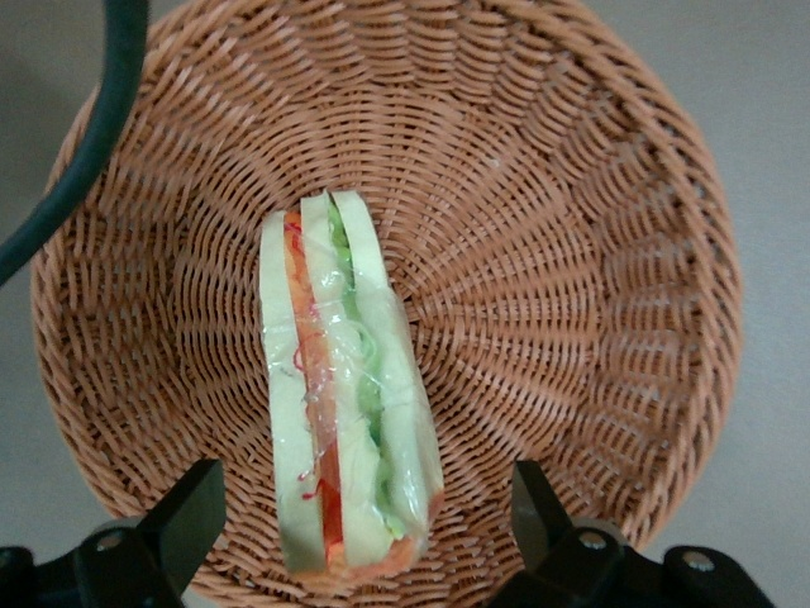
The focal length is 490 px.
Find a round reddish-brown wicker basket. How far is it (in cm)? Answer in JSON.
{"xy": [570, 253], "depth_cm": 22.8}
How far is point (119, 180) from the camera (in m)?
0.215
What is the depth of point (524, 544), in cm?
13.1
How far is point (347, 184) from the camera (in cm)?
23.3
